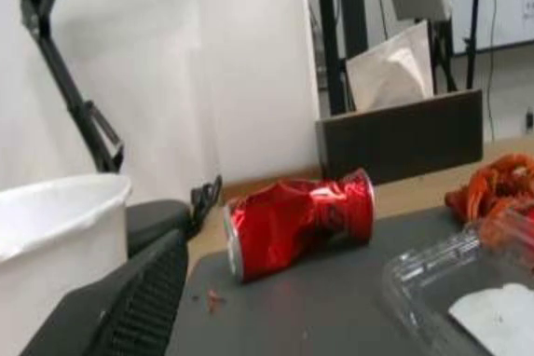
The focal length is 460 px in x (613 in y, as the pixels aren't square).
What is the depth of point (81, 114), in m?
0.559
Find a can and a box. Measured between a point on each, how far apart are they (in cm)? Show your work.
Can: pixel (297, 219), depth ≈ 41.1 cm
Box: pixel (532, 353), depth ≈ 25.3 cm
Gap across the image ≈ 15.2 cm
Depth gap = 41.1 − 25.3 = 15.8 cm
Total distance = √(gap across the image² + depth gap²) = √(15.2² + 15.8²) = 21.9 cm
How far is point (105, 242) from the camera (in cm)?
30.7
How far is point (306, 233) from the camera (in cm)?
42.2
